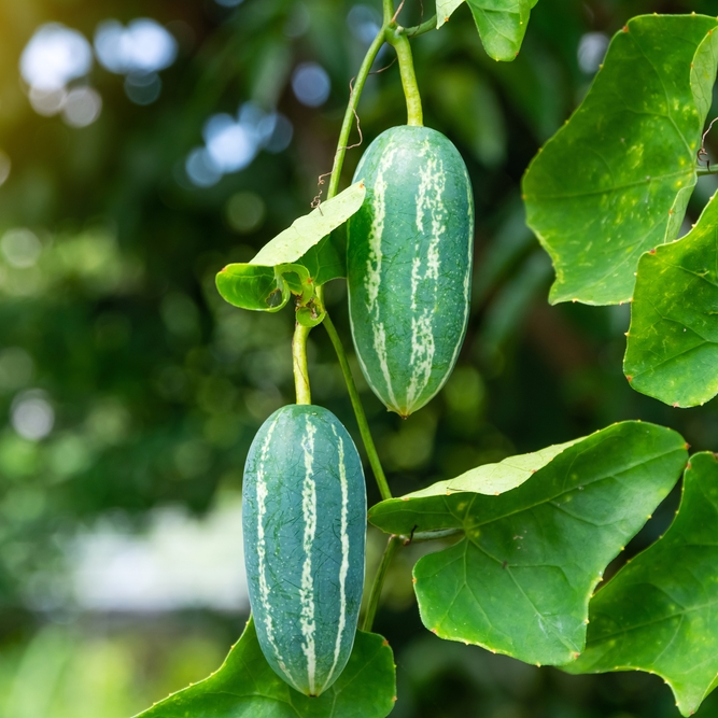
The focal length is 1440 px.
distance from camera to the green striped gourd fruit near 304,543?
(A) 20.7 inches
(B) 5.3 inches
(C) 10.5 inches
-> (C) 10.5 inches
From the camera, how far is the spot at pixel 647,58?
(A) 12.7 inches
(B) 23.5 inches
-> (A) 12.7 inches
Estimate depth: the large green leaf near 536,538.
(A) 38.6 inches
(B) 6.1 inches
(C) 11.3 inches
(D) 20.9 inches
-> (C) 11.3 inches
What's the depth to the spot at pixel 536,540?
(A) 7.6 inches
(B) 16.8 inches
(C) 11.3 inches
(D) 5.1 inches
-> (C) 11.3 inches
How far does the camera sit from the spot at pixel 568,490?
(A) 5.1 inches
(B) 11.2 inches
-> (B) 11.2 inches
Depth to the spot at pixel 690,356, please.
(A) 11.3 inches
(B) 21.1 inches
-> (A) 11.3 inches
